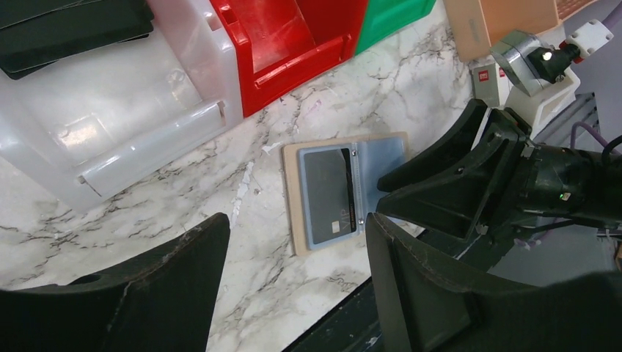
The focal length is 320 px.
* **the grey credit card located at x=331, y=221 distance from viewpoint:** 30.7 cm
